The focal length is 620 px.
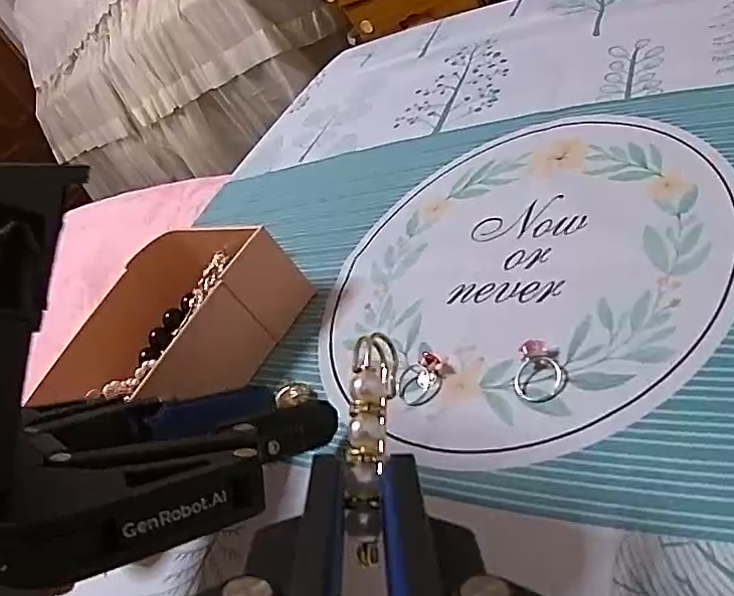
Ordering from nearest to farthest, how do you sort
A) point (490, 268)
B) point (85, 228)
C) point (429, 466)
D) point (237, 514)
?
point (237, 514), point (429, 466), point (490, 268), point (85, 228)

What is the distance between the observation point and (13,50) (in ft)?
9.33

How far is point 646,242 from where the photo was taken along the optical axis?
227mm

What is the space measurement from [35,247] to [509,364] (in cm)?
16.7

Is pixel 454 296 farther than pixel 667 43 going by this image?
No

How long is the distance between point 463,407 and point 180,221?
76.0 cm

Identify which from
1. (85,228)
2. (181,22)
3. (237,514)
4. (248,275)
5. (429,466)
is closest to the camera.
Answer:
(237,514)

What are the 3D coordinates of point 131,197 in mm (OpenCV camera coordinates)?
(-472, -203, 1161)

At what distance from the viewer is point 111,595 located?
251mm

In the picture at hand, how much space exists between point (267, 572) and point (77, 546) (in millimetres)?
70

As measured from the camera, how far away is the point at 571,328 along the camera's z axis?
0.22 m

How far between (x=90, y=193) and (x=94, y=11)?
34.36 inches

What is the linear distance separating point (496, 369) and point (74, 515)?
156 millimetres

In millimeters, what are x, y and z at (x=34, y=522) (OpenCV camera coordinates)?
(-77, 52, 121)

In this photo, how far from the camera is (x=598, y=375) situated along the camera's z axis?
200 millimetres

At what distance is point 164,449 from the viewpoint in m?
0.17

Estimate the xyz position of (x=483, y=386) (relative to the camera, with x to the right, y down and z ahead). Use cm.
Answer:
(4.3, 3.3, 22.5)

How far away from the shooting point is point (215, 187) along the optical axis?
0.93 meters

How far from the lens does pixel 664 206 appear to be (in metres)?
0.23

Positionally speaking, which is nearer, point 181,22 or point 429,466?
point 429,466

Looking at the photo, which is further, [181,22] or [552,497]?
[181,22]

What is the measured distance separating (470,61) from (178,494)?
1.278 feet

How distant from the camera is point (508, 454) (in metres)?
0.20
